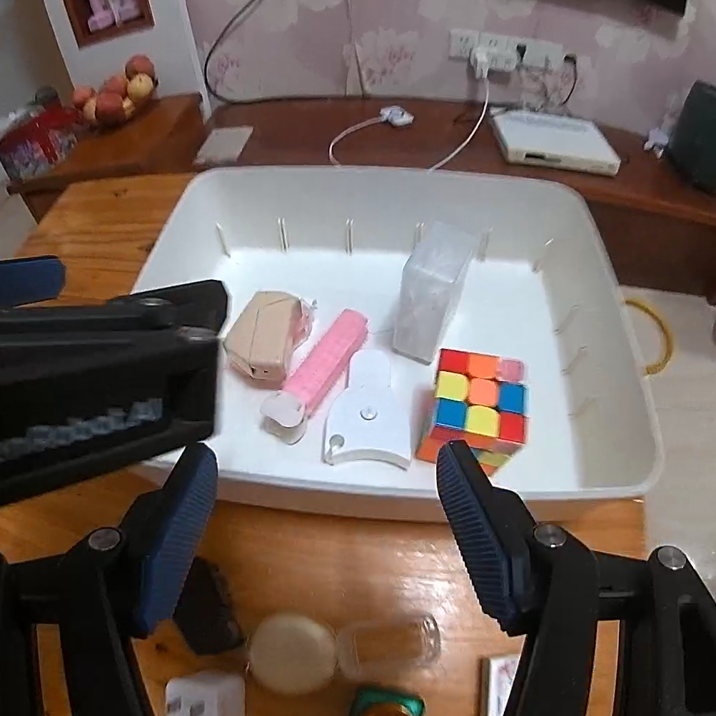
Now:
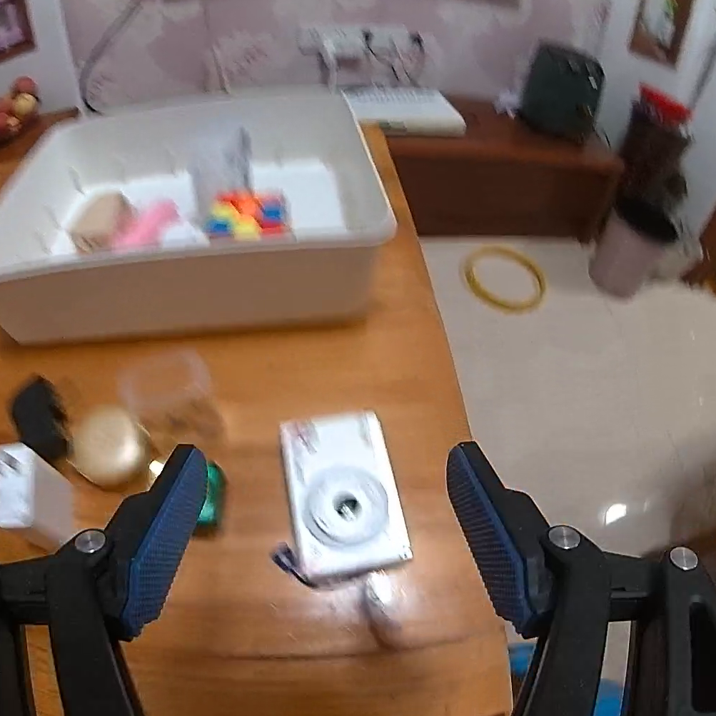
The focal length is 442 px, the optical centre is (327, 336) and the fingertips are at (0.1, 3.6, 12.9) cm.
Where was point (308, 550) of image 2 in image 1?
out of view
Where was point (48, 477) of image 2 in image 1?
[225, 706]
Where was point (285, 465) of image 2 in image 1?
[485, 697]
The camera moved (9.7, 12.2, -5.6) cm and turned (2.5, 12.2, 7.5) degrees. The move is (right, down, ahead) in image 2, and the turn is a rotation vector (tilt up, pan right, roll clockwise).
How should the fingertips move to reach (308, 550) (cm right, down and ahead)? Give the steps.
Same point in image 1: out of view, so can't triangulate
Depth by eye ≈ 19.9 cm
Right of the camera ≈ -0.9 cm
Down from the camera ≈ 10.5 cm
From the fingertips = (right, down, depth) - fingertips = (-0.9, 10.5, 19.9) - (0.1, 3.6, 12.9) = (-1.0, 6.9, 7.0) cm
Between the fingers? no
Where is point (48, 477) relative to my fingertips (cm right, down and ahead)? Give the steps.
Same point in image 1: (225, 706)
Lens distortion: too large to triangulate
Depth by eye ≈ 20.0 cm
Right of the camera ≈ -15.5 cm
Down from the camera ≈ 7.9 cm
From the fingertips = (right, down, depth) - fingertips = (-15.5, 7.9, 20.0) - (0.1, 3.6, 12.9) = (-15.6, 4.3, 7.1) cm
Between the fingers? no
